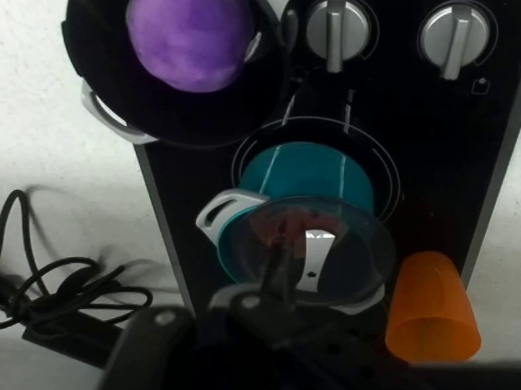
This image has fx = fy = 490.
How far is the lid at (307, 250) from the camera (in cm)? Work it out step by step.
True span ≈ 12.7 cm
Edges: (217, 248), (394, 253)
Apparent span = √((394 − 217)² + (253 − 248)²) = 177 px
Distance = focal length × true span / apparent span = 490 × 12.7 / 177 = 35.2 cm
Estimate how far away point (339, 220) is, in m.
0.317
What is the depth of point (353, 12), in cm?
30.1
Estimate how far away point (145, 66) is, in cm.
28.8
